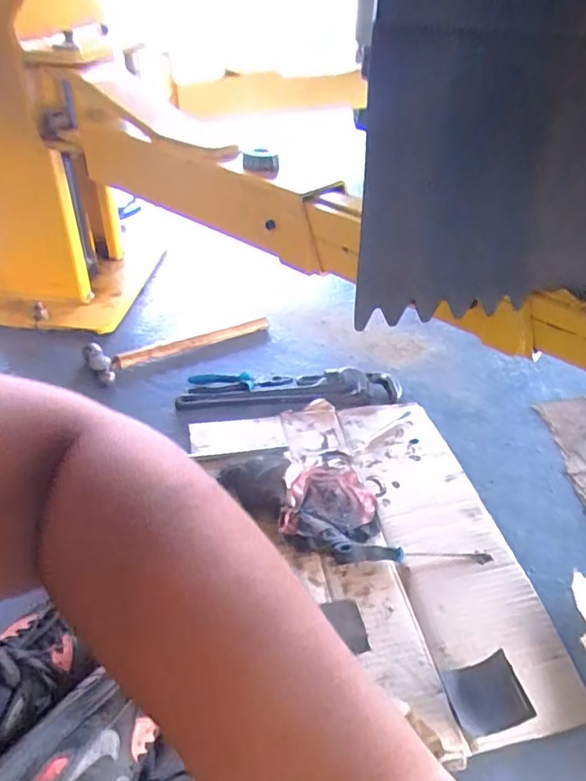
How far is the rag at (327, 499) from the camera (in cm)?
81.3
